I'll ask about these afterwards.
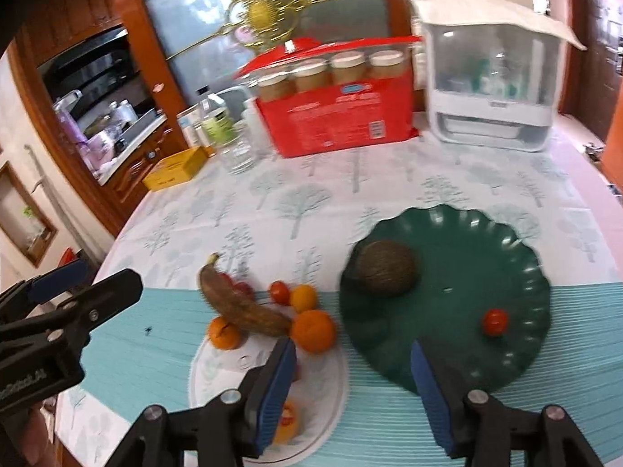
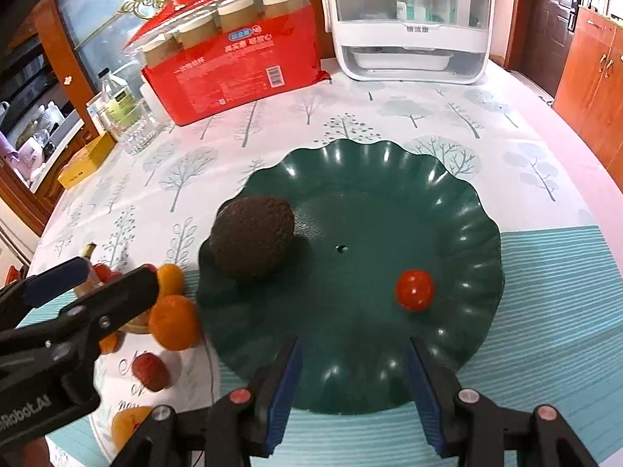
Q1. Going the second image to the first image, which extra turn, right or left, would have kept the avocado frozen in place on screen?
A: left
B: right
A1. B

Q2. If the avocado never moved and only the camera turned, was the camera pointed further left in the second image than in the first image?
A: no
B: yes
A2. A

